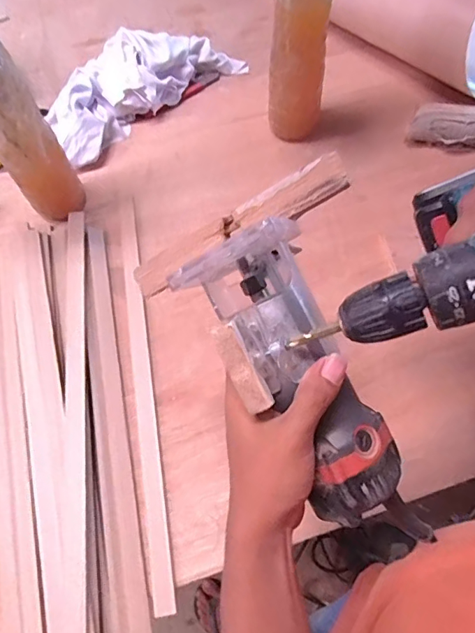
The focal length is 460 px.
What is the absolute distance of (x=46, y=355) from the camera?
607mm

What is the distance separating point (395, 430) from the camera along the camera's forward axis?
1.834 ft

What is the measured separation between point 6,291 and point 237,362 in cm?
49.3

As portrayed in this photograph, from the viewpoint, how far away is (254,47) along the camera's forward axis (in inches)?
34.36

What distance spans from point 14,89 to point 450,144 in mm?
635

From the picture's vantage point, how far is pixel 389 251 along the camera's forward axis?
654 mm

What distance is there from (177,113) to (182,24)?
0.261 meters

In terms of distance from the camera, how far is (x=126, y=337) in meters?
0.630

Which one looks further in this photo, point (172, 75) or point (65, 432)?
point (172, 75)

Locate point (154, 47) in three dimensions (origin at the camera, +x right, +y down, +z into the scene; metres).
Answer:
(-0.144, -0.463, 0.785)

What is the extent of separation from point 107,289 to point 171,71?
1.399 ft

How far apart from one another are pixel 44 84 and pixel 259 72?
0.408 meters

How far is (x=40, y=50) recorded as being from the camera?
0.935 meters

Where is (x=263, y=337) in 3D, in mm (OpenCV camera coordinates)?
(18, 14, 310)

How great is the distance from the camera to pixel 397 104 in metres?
0.773

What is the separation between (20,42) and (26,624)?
41.00 inches

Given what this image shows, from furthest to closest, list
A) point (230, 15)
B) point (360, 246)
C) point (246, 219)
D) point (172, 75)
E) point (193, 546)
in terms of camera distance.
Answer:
point (230, 15) > point (172, 75) > point (360, 246) > point (193, 546) > point (246, 219)

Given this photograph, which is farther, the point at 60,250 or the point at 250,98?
the point at 250,98

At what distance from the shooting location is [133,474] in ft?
1.811

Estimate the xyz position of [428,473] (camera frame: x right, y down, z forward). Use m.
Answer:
(0.225, 0.185, 0.537)

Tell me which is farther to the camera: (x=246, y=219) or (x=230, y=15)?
(x=230, y=15)

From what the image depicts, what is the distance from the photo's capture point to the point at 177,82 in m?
0.796

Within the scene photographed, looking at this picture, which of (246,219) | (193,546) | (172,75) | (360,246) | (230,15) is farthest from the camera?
(230,15)
